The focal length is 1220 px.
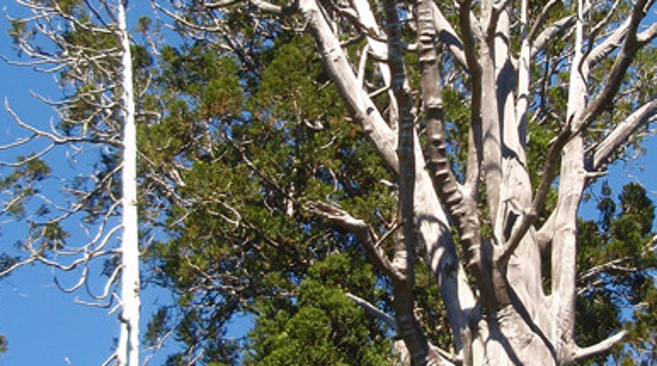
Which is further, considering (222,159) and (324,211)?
(222,159)

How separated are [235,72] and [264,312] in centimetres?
404

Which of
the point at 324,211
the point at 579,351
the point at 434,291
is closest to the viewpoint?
the point at 324,211

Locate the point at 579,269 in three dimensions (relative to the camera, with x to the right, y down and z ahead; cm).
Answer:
(286, 99, 1368)

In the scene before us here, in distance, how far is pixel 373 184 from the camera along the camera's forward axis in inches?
552

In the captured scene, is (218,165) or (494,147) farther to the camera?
(218,165)

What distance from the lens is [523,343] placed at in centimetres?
736

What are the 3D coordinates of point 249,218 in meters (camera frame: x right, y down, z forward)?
(-0.86, 0.39, 13.44)

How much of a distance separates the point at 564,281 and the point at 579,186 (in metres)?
0.77

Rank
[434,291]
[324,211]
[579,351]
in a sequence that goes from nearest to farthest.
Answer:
[324,211] → [579,351] → [434,291]

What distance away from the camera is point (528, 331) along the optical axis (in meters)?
7.42

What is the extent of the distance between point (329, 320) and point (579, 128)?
467cm

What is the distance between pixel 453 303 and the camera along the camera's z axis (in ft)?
25.6

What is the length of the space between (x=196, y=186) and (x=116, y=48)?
1.73 meters

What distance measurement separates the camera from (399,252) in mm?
6674

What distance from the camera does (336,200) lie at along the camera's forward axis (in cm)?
1336

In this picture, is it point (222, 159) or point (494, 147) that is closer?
point (494, 147)

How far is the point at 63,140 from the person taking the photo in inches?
501

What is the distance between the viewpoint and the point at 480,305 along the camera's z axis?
7548 mm

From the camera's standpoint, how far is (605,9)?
15203mm

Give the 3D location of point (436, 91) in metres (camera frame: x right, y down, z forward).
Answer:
(0.62, -0.53, 6.98)

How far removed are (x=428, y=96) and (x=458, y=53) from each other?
290 centimetres

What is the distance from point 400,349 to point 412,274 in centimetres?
729
